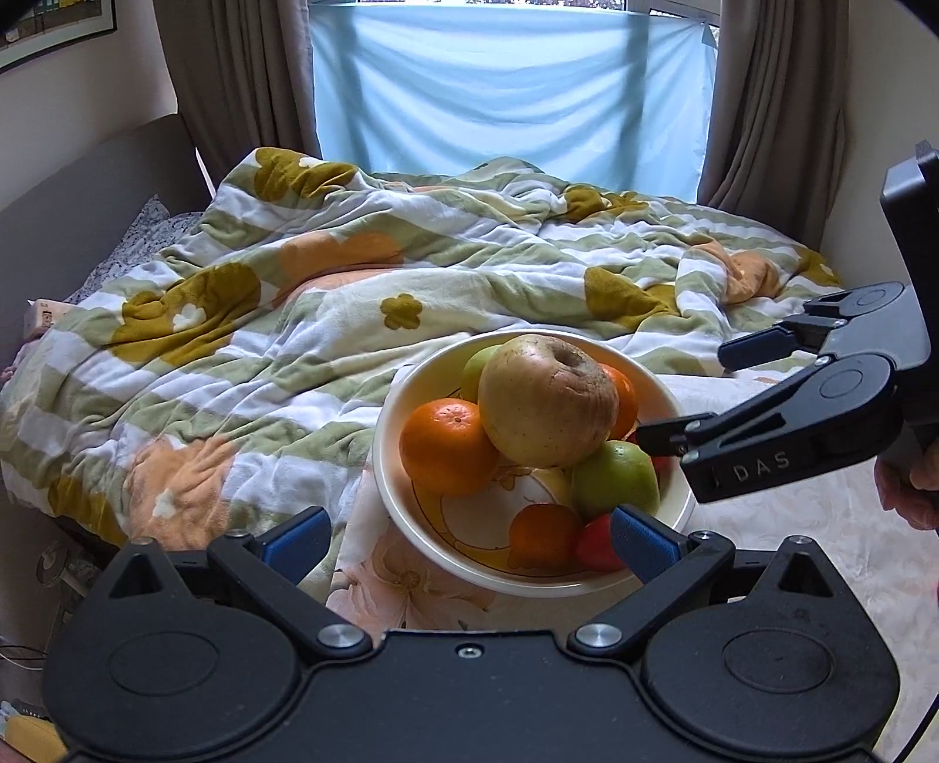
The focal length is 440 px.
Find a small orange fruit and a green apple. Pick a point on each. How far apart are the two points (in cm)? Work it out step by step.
Small orange fruit: at (543, 531), depth ≈ 20.4 cm
Green apple: at (617, 472), depth ≈ 20.8 cm
Difference across the image ≈ 4.7 cm
Depth difference = 20.8 - 20.4 = 0.4 cm
Distance = √(difference across the image² + depth difference²) = √(4.7² + 0.4²) = 4.7 cm
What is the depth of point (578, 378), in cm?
19.4
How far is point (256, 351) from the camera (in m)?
0.669
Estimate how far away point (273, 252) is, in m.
0.708
